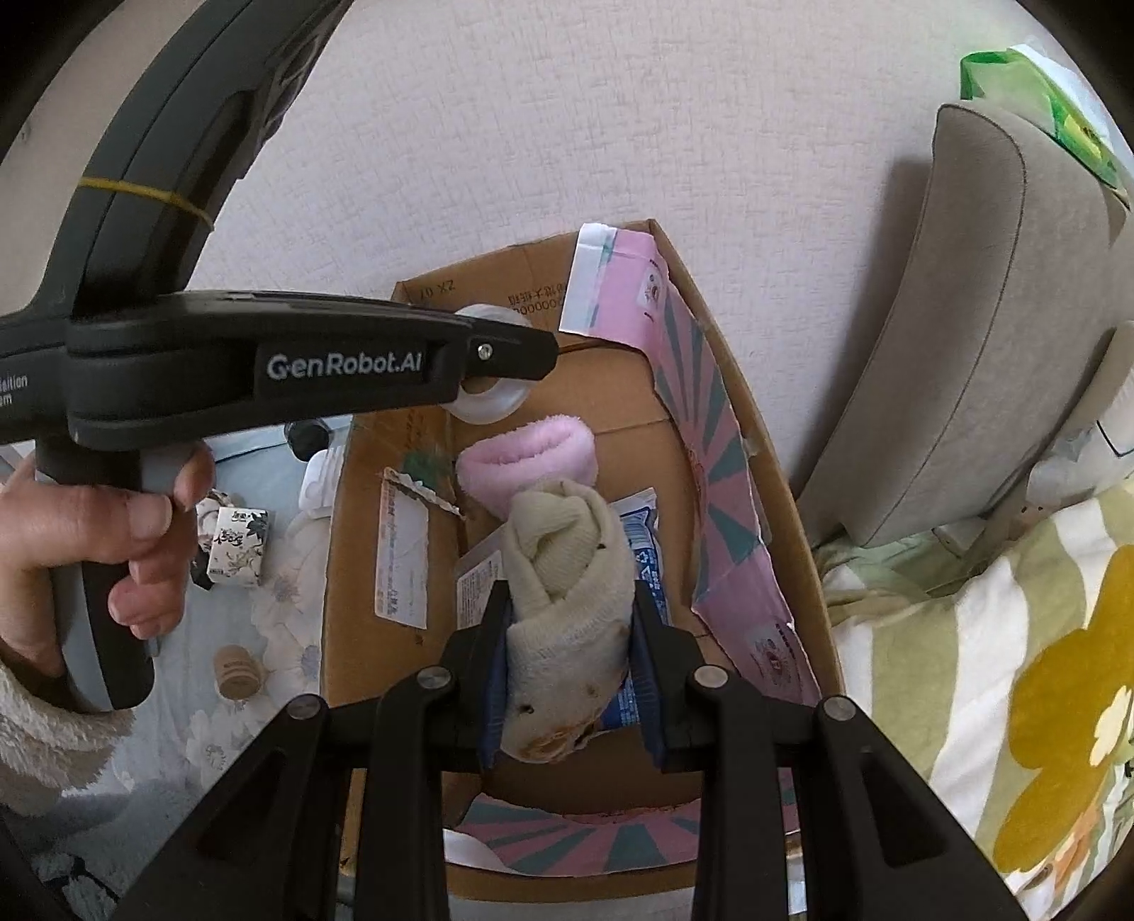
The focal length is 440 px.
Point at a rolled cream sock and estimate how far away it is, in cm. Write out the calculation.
Position in the image: (567, 567)
Edges: (511, 621), (630, 621)
Size in pixels = 630 - 511 = 119 px
Real size: about 2.9 cm
Depth = focal length * real size / size in pixels = 440 * 2.9 / 119 = 10.7 cm
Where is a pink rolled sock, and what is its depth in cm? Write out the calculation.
Position in the image: (528, 453)
Edges: (463, 491), (594, 440)
Size in pixels = sqrt((594 - 463)^2 + (491 - 440)^2) = 141 px
Real size: about 7.0 cm
Depth = focal length * real size / size in pixels = 440 * 7.0 / 141 = 21.8 cm
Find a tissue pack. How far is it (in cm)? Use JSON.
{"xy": [234, 545], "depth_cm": 26.1}
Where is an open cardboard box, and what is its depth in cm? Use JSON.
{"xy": [369, 496], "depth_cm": 17.4}
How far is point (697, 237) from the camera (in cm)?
24.3
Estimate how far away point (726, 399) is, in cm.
15.8
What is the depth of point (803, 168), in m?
0.195
